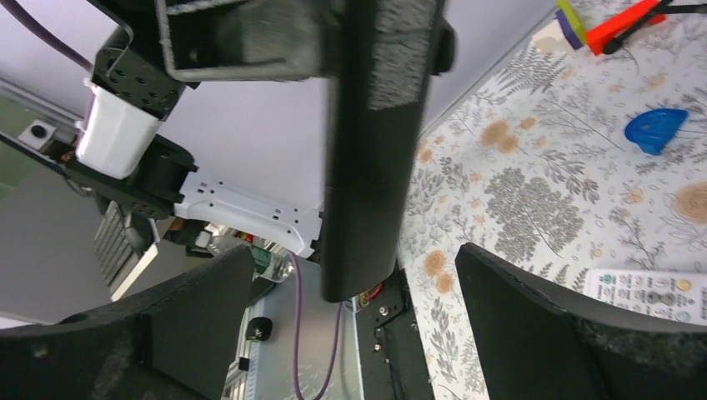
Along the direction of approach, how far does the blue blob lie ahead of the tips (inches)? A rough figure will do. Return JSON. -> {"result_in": 8}
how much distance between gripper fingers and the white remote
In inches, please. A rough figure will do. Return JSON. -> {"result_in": 11}
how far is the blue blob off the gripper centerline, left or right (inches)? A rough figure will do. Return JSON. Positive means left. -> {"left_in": -12}
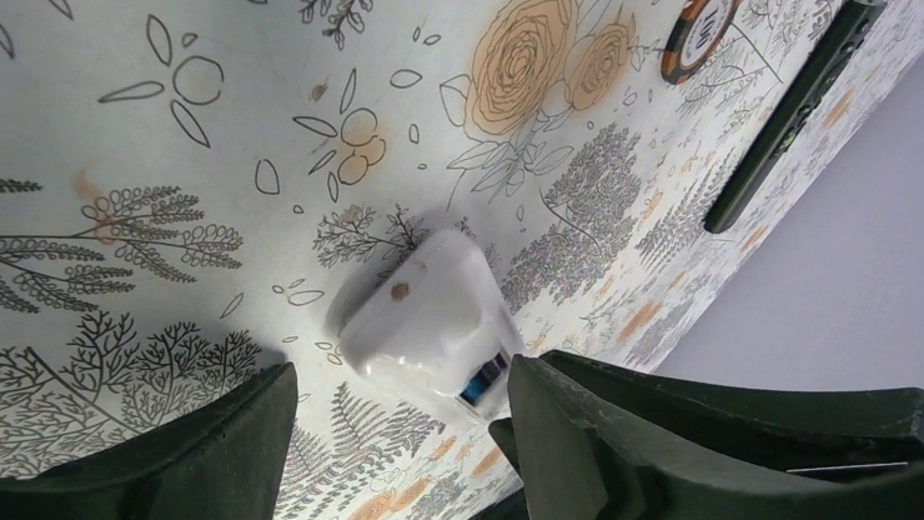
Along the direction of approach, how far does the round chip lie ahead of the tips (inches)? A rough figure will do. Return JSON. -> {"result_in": 4}
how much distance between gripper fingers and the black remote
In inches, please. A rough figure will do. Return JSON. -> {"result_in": 13}
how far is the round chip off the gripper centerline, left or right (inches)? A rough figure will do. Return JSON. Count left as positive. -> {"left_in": -4}
